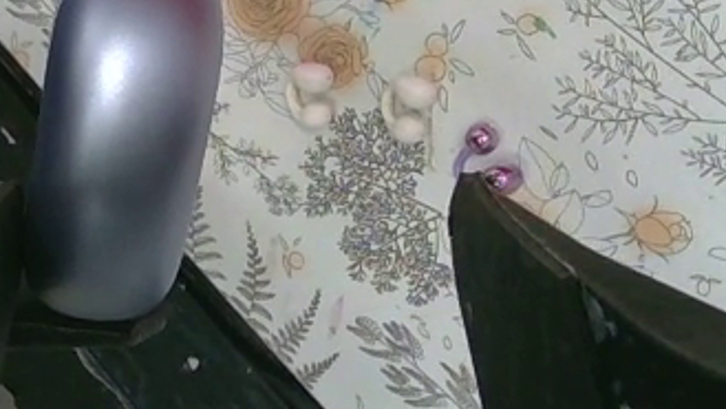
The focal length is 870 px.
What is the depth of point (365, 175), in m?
0.367
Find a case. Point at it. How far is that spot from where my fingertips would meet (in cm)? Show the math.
Where the fingertips would meet: at (239, 201), depth ≈ 14.9 cm
Case: at (120, 124), depth ≈ 13.8 cm
Ahead = object depth − fingertip depth = 13.8 − 14.9 = -1.1 cm
Right of the fingertips ≈ -1.9 cm
Down from the fingertips ≈ -1.3 cm
Distance = √(ahead² + right² + down²) = √((-1.1)² + (-1.9)² + (-1.3)²) = 2.6 cm
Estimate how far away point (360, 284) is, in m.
0.368
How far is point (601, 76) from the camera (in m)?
0.327
